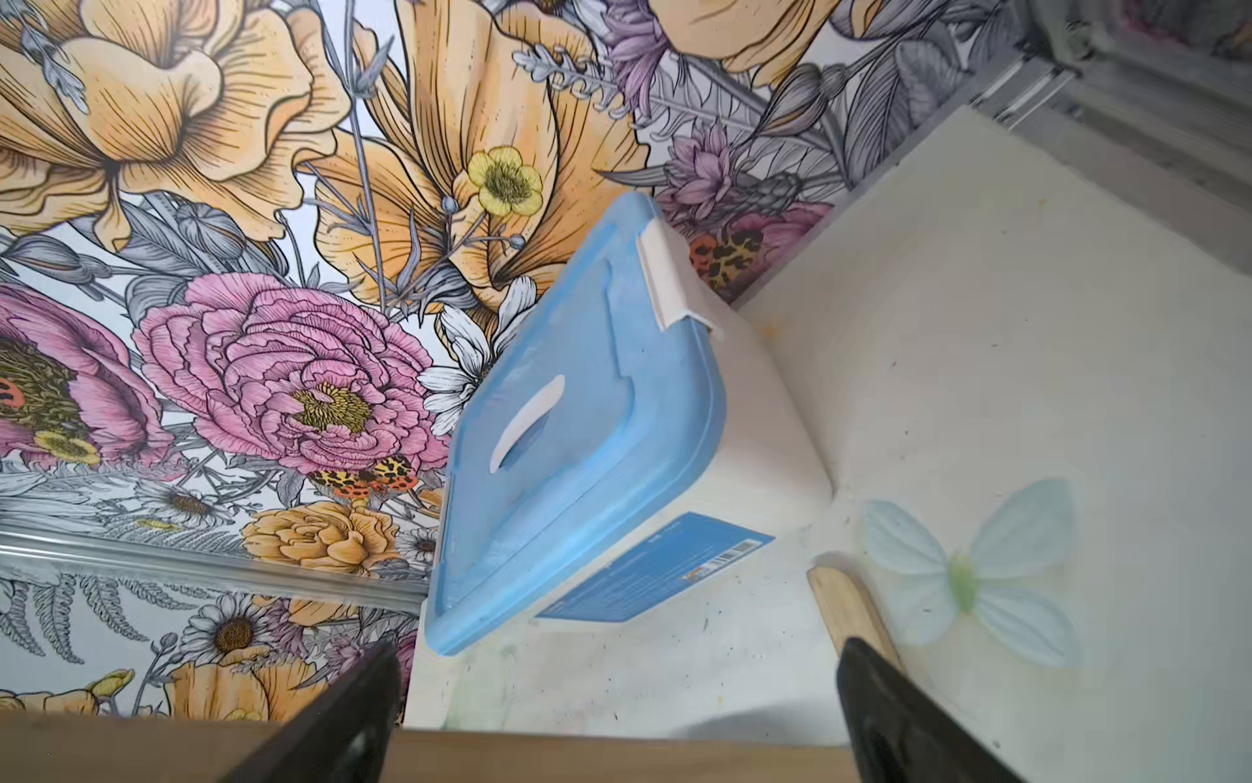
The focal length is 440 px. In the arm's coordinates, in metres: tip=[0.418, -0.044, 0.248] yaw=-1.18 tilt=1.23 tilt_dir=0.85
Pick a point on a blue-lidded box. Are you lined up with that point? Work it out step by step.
Blue-lidded box: at (583, 420)
Where the gripper would land, going straight down: (996, 684)
Gap right in the picture ≈ -0.122 m
Gap up in the picture ≈ 0.136 m
Picture right, in the arm's axes = (cos(yaw), sin(yaw)) = (cos(-1.18), sin(-1.18)) = (0.381, -0.925)
Picture up, in the arm's axes = (-sin(yaw), cos(yaw)) = (0.925, 0.381)
Move = gap right × picture right + gap up × picture up = -0.122 × (0.381, -0.925) + 0.136 × (0.925, 0.381) = (0.079, 0.165) m
Goal = tip + move = (0.418, -0.044) + (0.079, 0.165) = (0.497, 0.121) m
Length of the move = √(0.079² + 0.165²) = 0.183 m
Lined up (within 0.02 m)? 0.183 ≥ 0.02, so no
